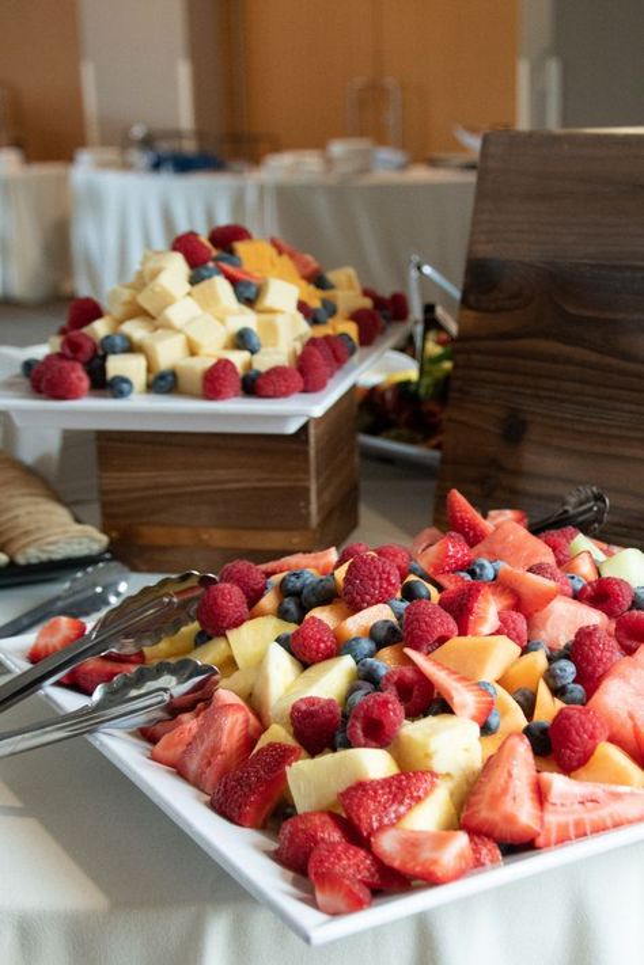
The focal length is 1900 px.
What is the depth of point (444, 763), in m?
0.741
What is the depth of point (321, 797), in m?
0.740
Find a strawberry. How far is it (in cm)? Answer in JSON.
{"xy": [506, 796], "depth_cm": 71.7}
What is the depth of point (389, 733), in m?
0.750
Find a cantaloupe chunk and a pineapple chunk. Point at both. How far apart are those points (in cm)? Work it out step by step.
Cantaloupe chunk: at (478, 656), depth ≈ 80.0 cm
Pineapple chunk: at (336, 775), depth ≈ 73.5 cm
Difference in the image plane ≈ 7.3 cm
Depth difference = 80.0 - 73.5 = 6.5 cm
Distance = √(difference in the image plane² + depth difference²) = √(7.3² + 6.5²) = 9.8 cm
